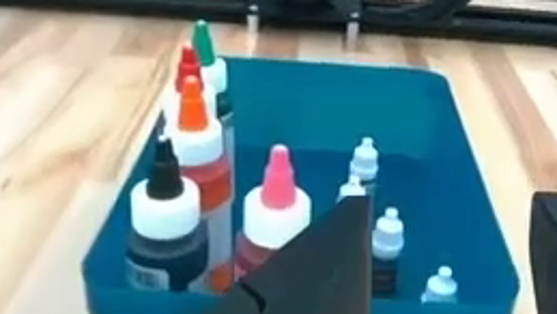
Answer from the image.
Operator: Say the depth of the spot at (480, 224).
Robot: 35.8 centimeters
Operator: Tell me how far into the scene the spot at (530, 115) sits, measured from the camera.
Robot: 60.5 centimeters
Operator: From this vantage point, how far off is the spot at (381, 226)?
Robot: 37.5 centimeters
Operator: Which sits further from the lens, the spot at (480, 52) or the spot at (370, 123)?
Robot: the spot at (480, 52)
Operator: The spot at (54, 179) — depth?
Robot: 49.4 centimeters
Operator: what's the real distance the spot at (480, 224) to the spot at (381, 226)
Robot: 5.3 centimeters
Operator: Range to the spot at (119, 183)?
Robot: 49.0 centimeters
